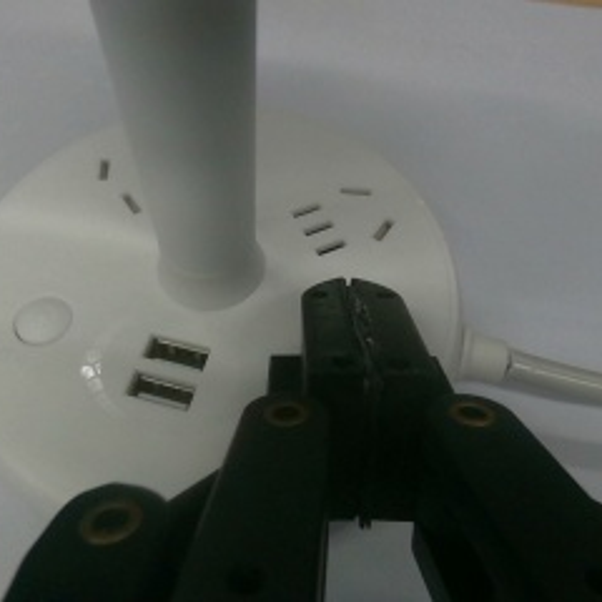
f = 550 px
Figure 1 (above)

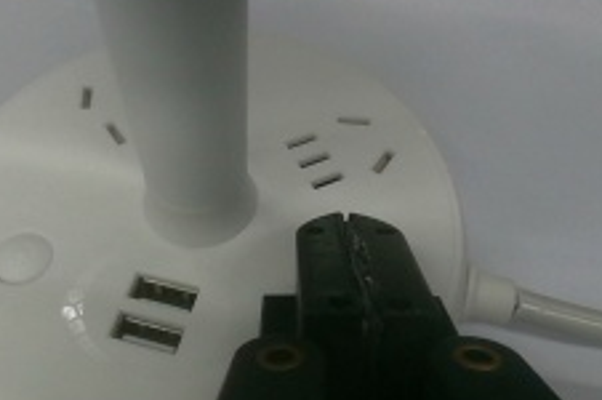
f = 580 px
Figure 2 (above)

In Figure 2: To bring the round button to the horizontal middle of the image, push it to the right.
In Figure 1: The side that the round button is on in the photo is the left.
